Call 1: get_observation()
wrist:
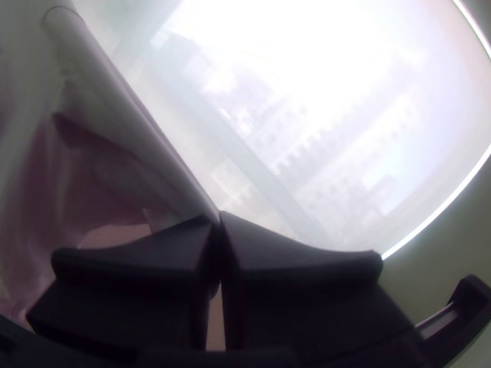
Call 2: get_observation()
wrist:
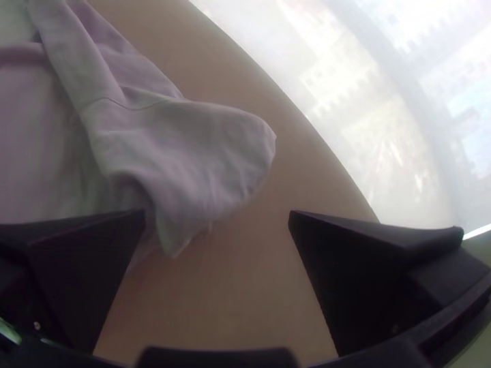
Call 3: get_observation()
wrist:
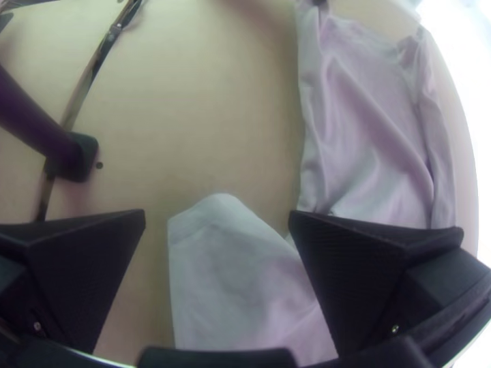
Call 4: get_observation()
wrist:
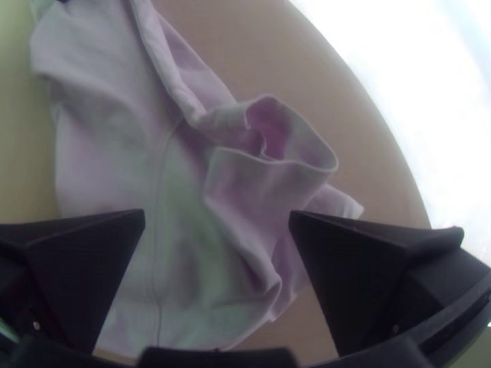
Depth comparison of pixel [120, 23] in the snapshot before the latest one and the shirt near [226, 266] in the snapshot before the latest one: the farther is pixel [120, 23] in the snapshot before the latest one.
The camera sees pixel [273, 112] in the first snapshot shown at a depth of 704 mm.
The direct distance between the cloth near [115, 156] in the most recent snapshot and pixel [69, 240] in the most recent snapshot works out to 138 mm.
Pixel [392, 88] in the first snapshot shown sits 581 mm from the camera.
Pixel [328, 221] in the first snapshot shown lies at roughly 771 mm from the camera.
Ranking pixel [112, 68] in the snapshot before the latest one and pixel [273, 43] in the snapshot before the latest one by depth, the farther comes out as pixel [273, 43] in the snapshot before the latest one.
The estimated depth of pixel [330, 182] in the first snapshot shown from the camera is 730 mm.
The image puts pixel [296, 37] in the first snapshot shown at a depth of 603 mm.
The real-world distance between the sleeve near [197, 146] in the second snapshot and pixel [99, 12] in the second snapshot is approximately 307 mm.
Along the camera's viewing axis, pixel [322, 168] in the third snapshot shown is 232 mm out.
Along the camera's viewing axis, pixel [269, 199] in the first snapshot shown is 799 mm out.
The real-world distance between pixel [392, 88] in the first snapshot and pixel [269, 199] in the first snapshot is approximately 552 mm.
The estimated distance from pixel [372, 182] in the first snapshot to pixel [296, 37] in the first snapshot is 518 mm.
